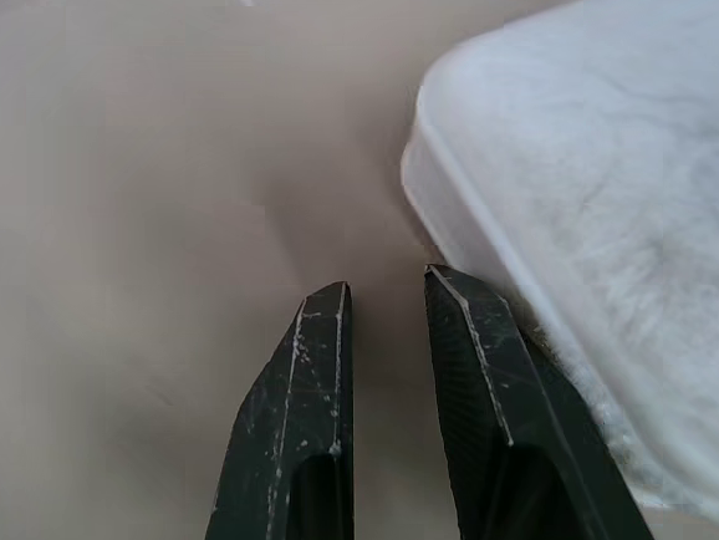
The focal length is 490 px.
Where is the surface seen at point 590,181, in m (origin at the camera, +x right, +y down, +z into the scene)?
(0.038, -0.015, 0.083)

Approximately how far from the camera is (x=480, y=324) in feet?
0.232

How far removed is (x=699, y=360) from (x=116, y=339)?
99 mm

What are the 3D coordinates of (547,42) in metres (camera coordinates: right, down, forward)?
(0.038, -0.045, 0.098)

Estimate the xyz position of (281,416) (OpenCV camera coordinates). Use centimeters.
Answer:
(-1.0, 1.8, 6.2)

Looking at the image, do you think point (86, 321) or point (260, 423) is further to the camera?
point (86, 321)

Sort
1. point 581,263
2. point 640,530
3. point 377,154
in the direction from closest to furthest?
point 640,530, point 581,263, point 377,154

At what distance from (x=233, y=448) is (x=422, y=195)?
6.4 centimetres

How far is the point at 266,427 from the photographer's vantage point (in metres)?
0.061

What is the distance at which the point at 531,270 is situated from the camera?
2.98 inches

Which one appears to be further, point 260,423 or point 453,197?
point 453,197

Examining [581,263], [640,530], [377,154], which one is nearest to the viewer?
[640,530]

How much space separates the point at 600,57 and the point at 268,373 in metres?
0.087

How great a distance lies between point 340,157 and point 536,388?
7.0cm

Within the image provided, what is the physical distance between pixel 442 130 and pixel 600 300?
0.129 feet

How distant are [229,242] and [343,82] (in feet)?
0.153

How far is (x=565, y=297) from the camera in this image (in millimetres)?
72

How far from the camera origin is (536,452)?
5.7 cm

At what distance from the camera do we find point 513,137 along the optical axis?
0.085m

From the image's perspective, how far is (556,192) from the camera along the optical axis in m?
0.081

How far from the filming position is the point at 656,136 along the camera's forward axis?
8.9 centimetres

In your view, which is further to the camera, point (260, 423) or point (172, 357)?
point (172, 357)

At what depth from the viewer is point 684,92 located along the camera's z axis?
9.4 cm
